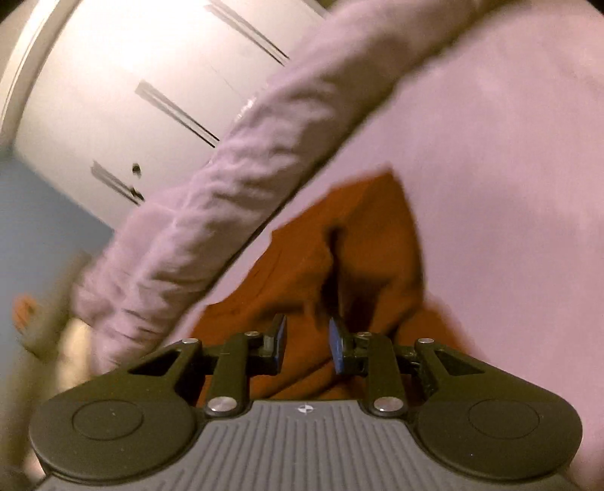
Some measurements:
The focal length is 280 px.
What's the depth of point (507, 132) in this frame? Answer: ~166 millimeters.
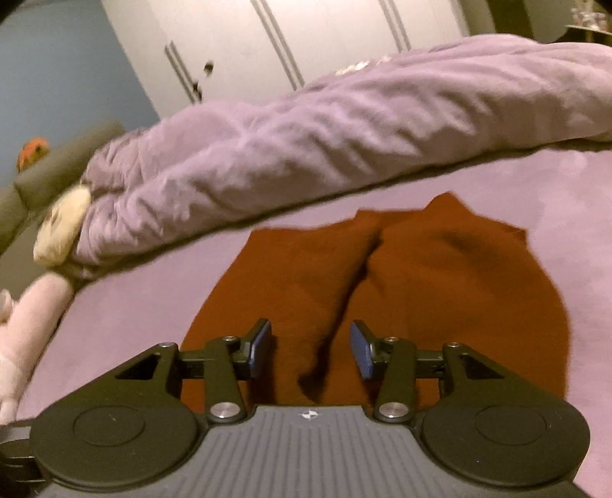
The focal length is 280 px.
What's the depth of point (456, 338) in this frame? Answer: ~163 millimeters.
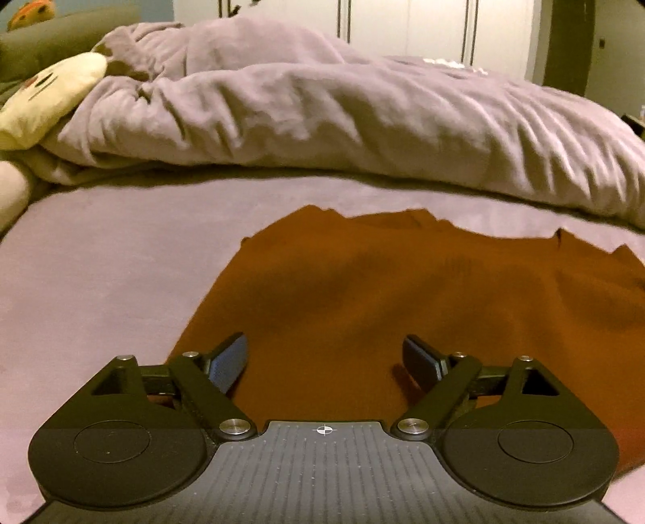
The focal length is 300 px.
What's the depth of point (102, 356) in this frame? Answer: ~171 millimeters.
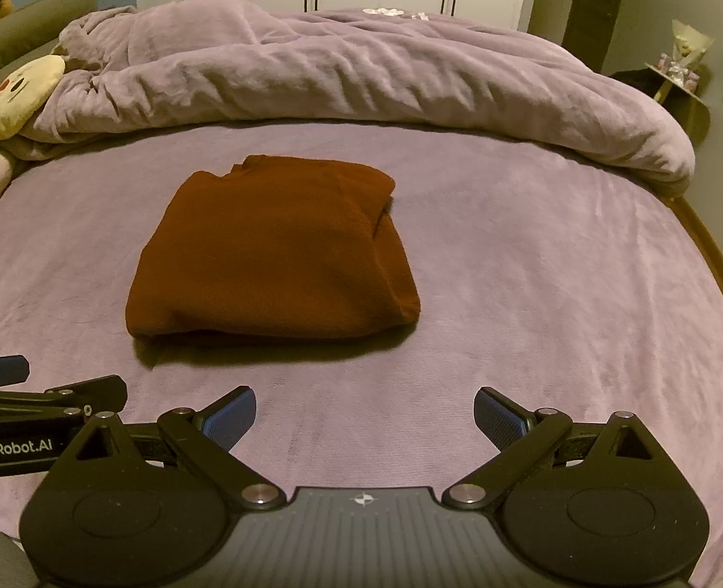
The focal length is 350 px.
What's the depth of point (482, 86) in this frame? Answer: ~464 millimeters.
